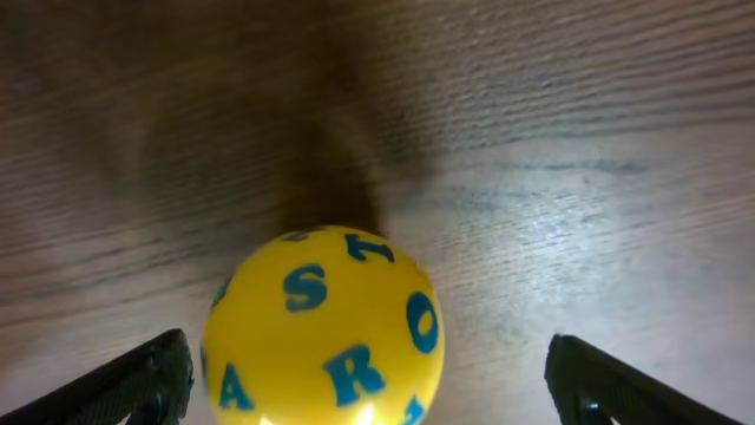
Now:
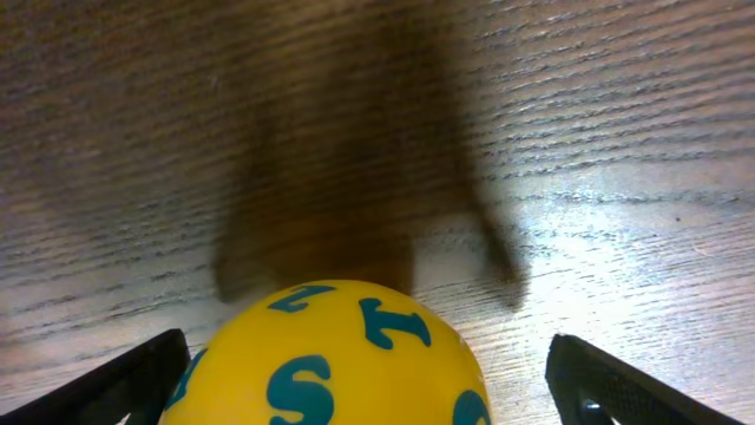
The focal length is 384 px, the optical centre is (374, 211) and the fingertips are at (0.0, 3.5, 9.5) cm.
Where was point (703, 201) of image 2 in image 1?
[603, 168]
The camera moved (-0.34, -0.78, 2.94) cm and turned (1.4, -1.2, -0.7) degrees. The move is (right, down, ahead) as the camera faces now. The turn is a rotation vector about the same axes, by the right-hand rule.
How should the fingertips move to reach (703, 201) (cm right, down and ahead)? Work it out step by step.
Match in image 1: (603, 168)
Lens distortion: small
With the camera's turn undone = (603, 168) rotated by (-1.4, 1.2, 0.7) degrees = (614, 180)
Shift in x = 614 - 703 = -89 px
Pixels from centre = 614 - 374 = 240 px
Depth = (focal length × move right - pixels from centre × move ahead) / shift = (384 × (-0.34) - 240 × 2.94) / (-89) = (-130.56 - 705.6) / (-89) = -836.16 / (-89) = 9.4 cm
Right of the camera ≈ 8.2 cm
Down from the camera ≈ -0.2 cm
From the fingertips = (right, down, depth) - fingertips = (8.2, -0.2, 9.4) - (0.0, 3.5, 9.5) = (8.2, -3.7, -0.1) cm
Would the fingertips close on that exact spot? no
